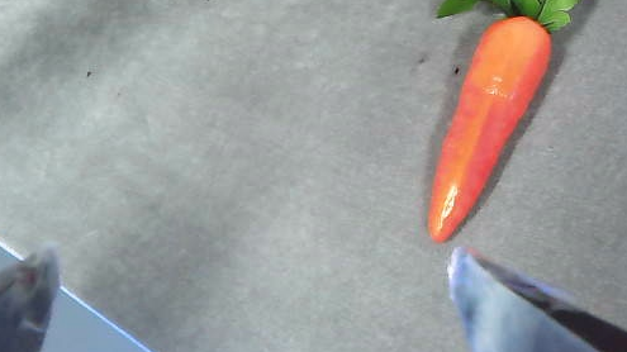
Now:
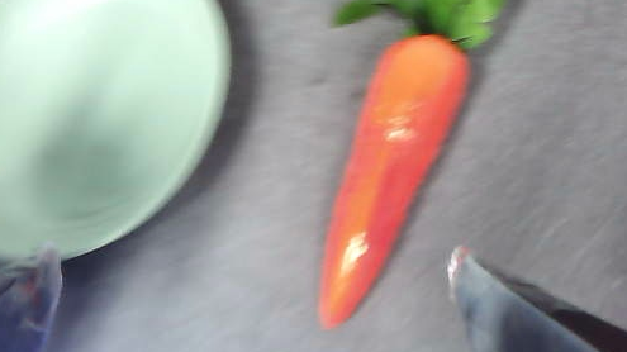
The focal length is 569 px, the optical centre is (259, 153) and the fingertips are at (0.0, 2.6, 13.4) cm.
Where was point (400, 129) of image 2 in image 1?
[496, 89]
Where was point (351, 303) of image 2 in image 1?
[455, 223]
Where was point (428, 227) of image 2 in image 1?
[519, 170]
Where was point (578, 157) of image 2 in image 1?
out of view
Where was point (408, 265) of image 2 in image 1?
[502, 199]
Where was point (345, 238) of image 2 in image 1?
[450, 173]
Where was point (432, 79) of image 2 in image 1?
[523, 51]
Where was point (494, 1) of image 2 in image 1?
out of view
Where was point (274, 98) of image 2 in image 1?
[384, 73]
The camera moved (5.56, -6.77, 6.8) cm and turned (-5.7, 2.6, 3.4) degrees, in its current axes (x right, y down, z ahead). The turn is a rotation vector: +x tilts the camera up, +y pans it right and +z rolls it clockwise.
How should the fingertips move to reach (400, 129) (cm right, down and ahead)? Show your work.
Match in image 1: (496, 89)
Lens distortion: small
Corrected for the turn = (496, 89) rotated by (5.7, -2.6, -3.4) degrees = (464, 19)
Disparity in y = 19 - 129 = -110 px
Pixels from centre = 19 - 153 = -134 px
Depth = (focal length * move down - pixels from centre * move ahead) / disparity = (569 * (-6.77) - (-134) * 6.8) / (-110) = (-3852.13 - (-911.2)) / (-110) = -2940.93 / (-110) = 26.7 cm
Right of the camera = (x - centre x) * depth / focal length = (400 - 259) * 26.7 / 569 = 6.6 cm
Down from the camera = (y - centre y) * depth / focal length = (129 - 153) * 26.7 / 569 = -1.1 cm
From the fingertips = (right, down, depth) - fingertips = (6.6, -1.1, 26.7) - (0.0, 2.6, 13.4) = (6.6, -3.7, 13.3) cm
Would the fingertips close on that exact spot? no
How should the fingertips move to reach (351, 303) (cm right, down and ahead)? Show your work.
Match in image 1: (455, 223)
Lens distortion: small
Corrected for the turn = (455, 223) rotated by (5.7, -2.6, -3.4) degrees = (427, 155)
Disparity in y = 155 - 303 = -148 px
Pixels from centre = 155 - 153 = 2 px
Depth = (focal length * move down - pixels from centre * move ahead) / disparity = (569 * (-6.77) - 2 * 6.8) / (-148) = (-3852.13 - 13.6) / (-148) = -3865.73 / (-148) = 26.1 cm
Right of the camera = (x - centre x) * depth / focal length = (351 - 259) * 26.1 / 569 = 4.2 cm
Down from the camera = (y - centre y) * depth / focal length = (303 - 153) * 26.1 / 569 = 6.9 cm
From the fingertips = (right, down, depth) - fingertips = (4.2, 6.9, 26.1) - (0.0, 2.6, 13.4) = (4.2, 4.3, 12.7) cm
Would the fingertips close on that exact spot? no
